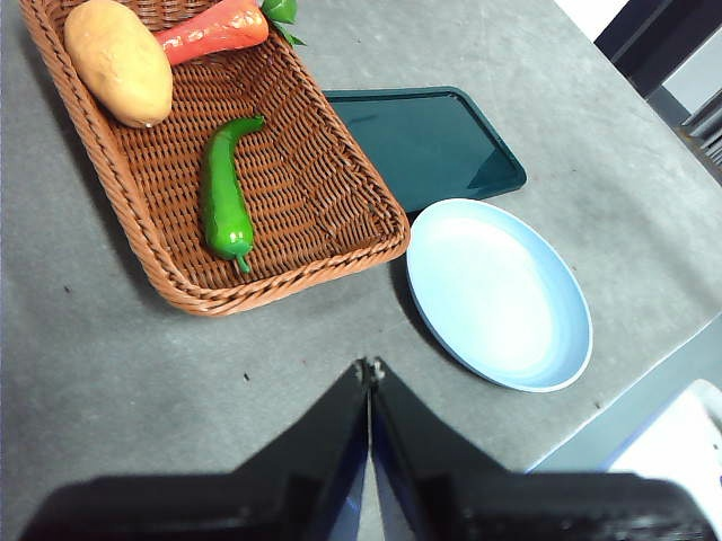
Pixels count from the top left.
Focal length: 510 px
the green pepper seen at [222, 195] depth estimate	0.36 meters
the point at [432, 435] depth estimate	0.09 meters
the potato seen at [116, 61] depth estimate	0.34 meters
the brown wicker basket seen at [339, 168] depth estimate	0.42 meters
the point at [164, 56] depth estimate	0.37 meters
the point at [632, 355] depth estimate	0.53 meters
